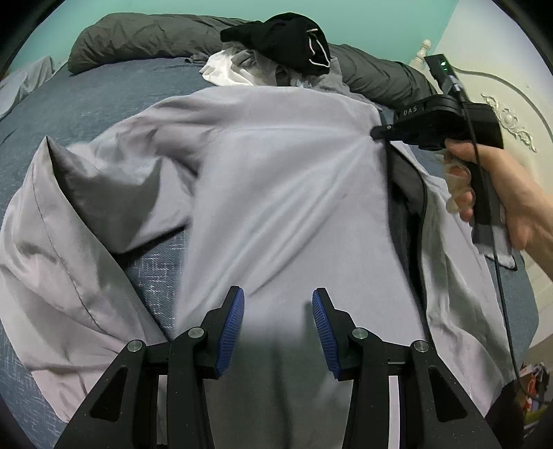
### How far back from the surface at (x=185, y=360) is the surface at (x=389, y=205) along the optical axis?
16.5 cm

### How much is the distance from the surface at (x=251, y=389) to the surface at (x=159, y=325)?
7.5 cm

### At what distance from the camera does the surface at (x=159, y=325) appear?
12.2 cm

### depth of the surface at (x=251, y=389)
10.5 cm

